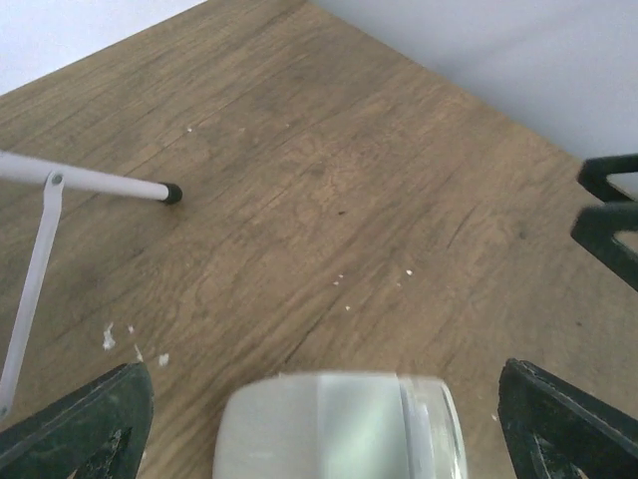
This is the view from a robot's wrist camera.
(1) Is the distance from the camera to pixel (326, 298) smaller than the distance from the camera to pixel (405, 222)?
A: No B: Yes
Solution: B: Yes
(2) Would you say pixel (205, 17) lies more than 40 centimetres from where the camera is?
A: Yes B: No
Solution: A: Yes
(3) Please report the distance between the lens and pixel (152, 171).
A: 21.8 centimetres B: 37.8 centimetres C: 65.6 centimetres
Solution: B: 37.8 centimetres
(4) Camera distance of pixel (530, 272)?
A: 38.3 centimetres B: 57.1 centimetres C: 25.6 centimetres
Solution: A: 38.3 centimetres
